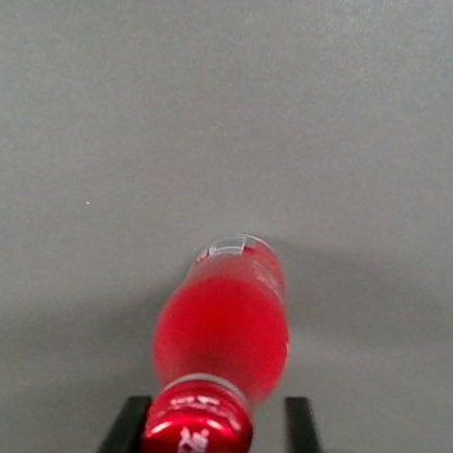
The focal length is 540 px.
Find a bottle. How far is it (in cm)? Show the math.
Location: (220, 331)
Edges: (155, 362), (278, 378)
Size in the image = √((278 - 155)² + (378 - 362)²) = 124 px
True size ≈ 4.1 cm
Distance = focal length · true size / size in the image = 540 · 4.1 / 124 = 17.9 cm
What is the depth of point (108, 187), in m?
0.295
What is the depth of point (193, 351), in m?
0.161
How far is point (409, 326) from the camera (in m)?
0.303
